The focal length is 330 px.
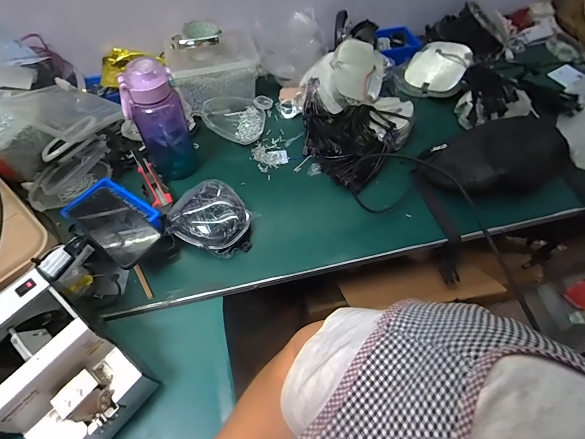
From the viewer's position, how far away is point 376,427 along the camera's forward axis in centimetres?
21.4

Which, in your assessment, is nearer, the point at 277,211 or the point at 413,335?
the point at 413,335

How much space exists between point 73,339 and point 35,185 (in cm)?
43.9

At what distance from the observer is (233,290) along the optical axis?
52.5 centimetres

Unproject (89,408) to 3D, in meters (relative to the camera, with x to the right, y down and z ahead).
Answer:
(-0.227, 0.211, 0.347)

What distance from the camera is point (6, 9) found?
631 millimetres

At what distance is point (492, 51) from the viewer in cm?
89.4

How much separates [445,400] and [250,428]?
0.232 m

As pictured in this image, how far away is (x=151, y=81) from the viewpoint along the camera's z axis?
0.506 m

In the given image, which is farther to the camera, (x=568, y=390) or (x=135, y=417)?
(x=135, y=417)

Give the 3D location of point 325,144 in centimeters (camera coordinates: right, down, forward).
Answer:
(6.5, -15.4, 68.2)

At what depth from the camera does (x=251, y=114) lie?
75.0cm

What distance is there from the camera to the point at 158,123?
1.859 ft

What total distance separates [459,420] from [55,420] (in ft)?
1.319

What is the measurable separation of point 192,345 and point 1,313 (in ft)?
0.770

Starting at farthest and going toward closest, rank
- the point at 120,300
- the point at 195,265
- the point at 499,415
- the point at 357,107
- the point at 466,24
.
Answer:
the point at 466,24 > the point at 357,107 > the point at 195,265 > the point at 120,300 > the point at 499,415

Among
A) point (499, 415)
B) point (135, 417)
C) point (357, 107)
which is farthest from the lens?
point (357, 107)

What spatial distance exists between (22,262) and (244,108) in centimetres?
53.4

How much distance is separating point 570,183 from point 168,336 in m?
0.758

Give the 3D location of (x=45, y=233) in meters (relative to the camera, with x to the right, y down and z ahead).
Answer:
(-0.427, 0.024, 0.529)

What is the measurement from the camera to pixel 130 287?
20.32 inches

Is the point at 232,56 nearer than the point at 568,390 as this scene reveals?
No

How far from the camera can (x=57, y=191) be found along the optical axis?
55.5 centimetres
